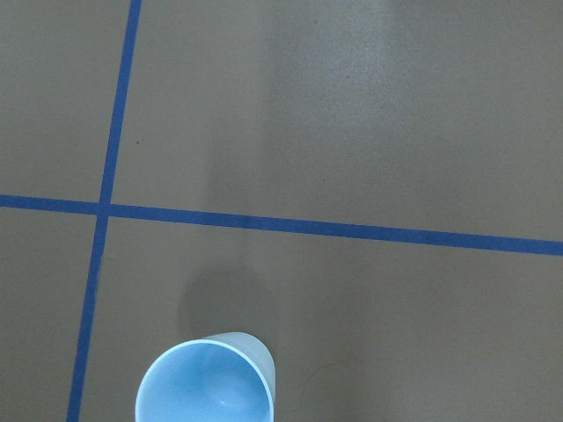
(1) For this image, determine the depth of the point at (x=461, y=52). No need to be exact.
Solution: 31 cm
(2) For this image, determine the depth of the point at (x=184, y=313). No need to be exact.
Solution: 31 cm
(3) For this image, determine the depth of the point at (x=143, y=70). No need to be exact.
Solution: 34 cm
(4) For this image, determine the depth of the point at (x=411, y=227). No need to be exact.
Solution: 30 cm
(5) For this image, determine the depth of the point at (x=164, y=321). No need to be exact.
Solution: 31 cm
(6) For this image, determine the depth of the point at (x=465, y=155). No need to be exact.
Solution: 30 cm
